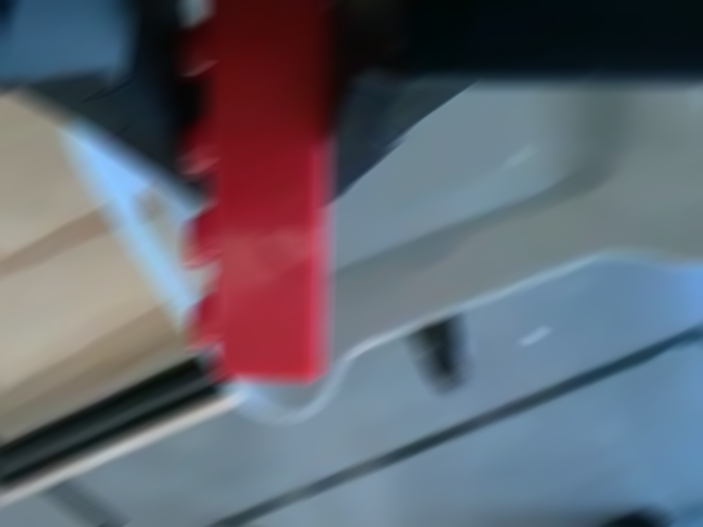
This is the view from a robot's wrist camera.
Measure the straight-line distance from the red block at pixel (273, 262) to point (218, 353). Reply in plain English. It's about 2 cm.
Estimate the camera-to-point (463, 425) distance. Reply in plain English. Roughly 141 cm.
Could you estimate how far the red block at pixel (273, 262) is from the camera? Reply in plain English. About 8 cm from the camera.
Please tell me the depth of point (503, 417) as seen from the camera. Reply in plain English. About 141 cm.
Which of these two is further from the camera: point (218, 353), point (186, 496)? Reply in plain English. The more distant is point (186, 496).
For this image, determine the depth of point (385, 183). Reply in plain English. Maybe 22 cm.
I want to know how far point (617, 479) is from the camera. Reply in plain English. The camera is 167 cm from point (617, 479).
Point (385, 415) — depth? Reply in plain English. 133 cm.
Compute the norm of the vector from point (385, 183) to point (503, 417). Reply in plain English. Roughly 134 cm in a straight line.
